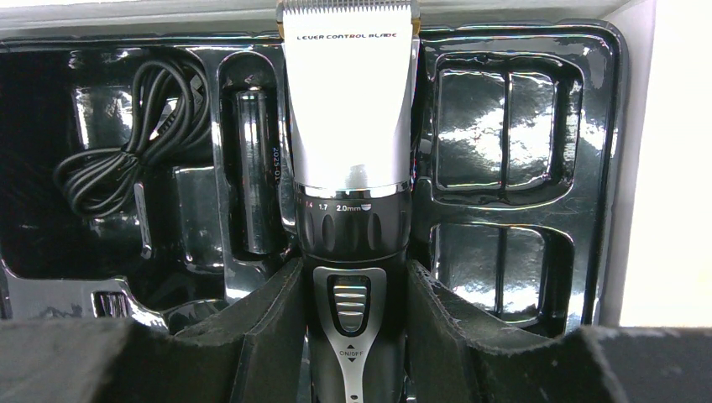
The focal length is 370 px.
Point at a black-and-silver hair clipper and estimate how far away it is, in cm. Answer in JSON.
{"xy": [349, 37], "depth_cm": 10.0}
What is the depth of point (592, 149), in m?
0.126
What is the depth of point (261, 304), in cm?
9.3
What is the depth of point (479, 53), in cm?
12.6
